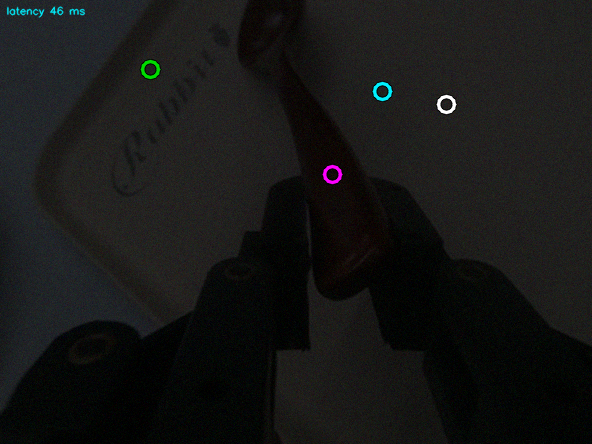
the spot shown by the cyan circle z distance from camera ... 16.5 cm
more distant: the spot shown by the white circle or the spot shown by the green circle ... The spot shown by the green circle
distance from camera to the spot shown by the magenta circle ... 9.8 cm
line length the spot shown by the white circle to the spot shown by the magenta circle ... 8.1 cm
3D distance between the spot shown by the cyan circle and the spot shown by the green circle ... 13.1 cm
